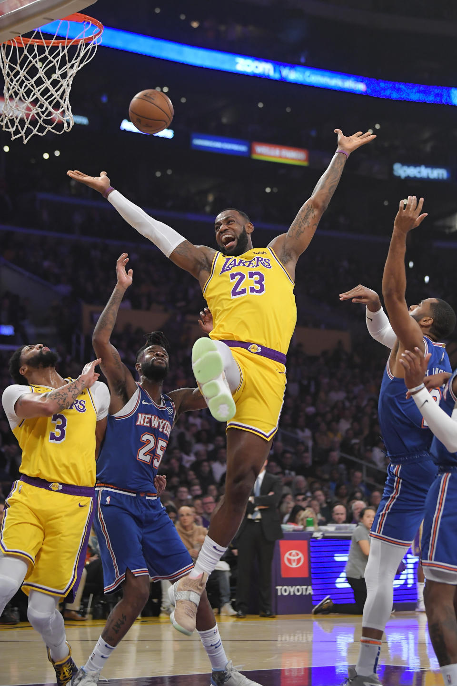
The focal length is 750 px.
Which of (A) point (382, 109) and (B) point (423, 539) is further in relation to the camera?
(A) point (382, 109)

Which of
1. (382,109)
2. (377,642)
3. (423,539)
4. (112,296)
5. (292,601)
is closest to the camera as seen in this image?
(423,539)

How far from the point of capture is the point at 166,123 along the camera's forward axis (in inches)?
237

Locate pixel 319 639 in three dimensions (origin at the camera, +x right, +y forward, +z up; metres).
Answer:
(1.00, 8.23, -3.23)

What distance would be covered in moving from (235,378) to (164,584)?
6.68 m

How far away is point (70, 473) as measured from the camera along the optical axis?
16.9 feet

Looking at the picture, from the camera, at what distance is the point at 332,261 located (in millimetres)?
27547

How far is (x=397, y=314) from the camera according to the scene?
4.43 meters

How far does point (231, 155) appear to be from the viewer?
2759 cm

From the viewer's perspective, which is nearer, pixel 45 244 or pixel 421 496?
pixel 421 496

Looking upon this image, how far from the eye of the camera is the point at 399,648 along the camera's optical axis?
297 inches

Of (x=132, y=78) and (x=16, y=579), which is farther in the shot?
(x=132, y=78)

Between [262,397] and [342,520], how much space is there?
859cm

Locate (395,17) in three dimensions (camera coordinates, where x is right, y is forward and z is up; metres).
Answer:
(6.22, 28.11, 12.11)

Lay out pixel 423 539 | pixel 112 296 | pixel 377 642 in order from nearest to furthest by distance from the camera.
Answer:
pixel 423 539 < pixel 377 642 < pixel 112 296

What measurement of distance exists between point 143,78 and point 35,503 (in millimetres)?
23025

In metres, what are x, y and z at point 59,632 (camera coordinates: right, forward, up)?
(-1.12, 5.02, -1.93)

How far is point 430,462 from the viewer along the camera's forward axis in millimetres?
4977

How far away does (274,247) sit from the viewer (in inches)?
203

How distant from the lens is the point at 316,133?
29.8 meters

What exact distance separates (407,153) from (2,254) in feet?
54.0

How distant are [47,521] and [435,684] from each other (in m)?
3.00

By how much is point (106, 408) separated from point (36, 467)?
2.27 feet
